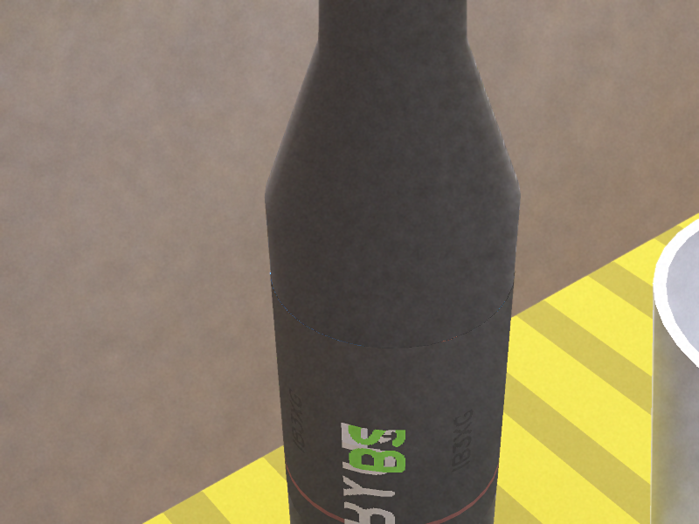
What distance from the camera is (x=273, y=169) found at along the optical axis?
0.28 metres

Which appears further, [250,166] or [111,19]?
[250,166]

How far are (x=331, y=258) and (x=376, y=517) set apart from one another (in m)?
0.08

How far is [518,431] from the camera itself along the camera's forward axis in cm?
41.0

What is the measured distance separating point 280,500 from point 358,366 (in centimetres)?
12.4

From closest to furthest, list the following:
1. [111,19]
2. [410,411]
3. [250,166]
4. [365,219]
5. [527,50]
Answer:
[365,219], [410,411], [111,19], [250,166], [527,50]

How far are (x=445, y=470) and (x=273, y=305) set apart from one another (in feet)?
0.20

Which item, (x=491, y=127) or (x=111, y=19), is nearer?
(x=491, y=127)

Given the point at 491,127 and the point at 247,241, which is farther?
the point at 247,241

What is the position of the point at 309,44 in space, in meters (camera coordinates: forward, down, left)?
(0.674, -0.121, 0.022)

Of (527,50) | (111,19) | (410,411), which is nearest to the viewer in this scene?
(410,411)

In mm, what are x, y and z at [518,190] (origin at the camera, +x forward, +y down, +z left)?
(279, -16, -39)

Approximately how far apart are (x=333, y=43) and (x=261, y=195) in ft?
1.52

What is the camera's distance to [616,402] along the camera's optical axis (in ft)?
1.38

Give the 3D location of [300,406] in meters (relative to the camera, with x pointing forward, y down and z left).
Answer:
(0.302, 0.036, 0.012)

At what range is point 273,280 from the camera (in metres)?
0.29

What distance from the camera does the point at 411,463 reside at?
11.75 inches

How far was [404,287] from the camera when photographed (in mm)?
263

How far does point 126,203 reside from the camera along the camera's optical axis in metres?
0.65

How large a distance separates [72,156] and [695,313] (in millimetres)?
373

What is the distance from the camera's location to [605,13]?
0.82 m

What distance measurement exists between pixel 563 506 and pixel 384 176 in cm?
17.3

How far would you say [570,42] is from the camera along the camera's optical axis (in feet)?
2.68
